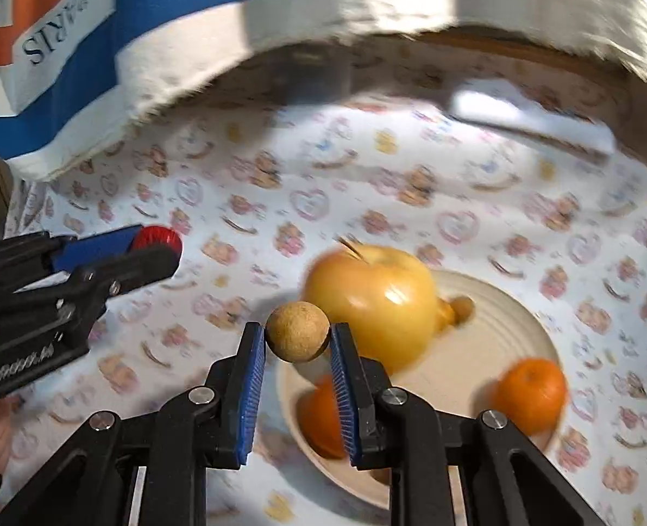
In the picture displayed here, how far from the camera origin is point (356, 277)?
0.18m

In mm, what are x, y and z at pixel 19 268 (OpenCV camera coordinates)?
(-159, 6, 121)

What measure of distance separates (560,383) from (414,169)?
0.19m

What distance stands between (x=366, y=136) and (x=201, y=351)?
0.21 meters

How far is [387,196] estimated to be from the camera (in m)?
0.27

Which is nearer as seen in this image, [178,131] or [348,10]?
[348,10]

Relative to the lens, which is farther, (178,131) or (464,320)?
(178,131)

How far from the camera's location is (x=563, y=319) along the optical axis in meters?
0.25

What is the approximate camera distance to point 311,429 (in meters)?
0.17

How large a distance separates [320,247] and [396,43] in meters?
0.24

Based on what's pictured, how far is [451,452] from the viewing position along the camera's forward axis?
66 mm

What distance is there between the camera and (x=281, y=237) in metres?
0.33

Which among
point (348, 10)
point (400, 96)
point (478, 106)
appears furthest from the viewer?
point (400, 96)

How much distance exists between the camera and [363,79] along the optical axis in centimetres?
31.0

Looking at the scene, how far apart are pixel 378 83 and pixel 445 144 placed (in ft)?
0.42

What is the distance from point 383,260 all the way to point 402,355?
0.06m

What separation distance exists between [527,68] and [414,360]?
1.062ft

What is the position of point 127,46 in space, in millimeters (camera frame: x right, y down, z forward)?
(-122, -137, 152)

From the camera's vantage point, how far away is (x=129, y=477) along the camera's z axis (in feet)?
0.18

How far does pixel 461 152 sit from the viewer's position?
0.23 m

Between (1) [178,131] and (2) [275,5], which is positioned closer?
(2) [275,5]

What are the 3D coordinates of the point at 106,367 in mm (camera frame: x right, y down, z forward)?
(-174, 88, 221)

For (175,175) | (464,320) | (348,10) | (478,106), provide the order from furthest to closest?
(175,175), (464,320), (478,106), (348,10)
